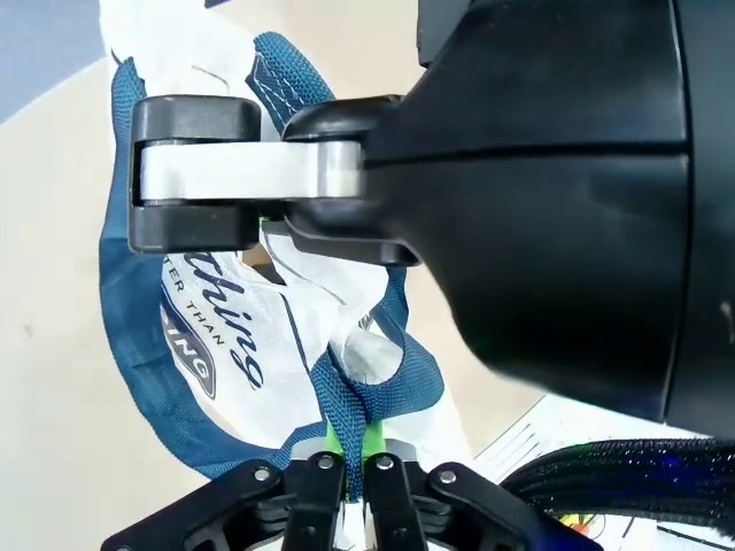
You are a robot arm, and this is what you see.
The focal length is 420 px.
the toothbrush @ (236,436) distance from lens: Not in frame.
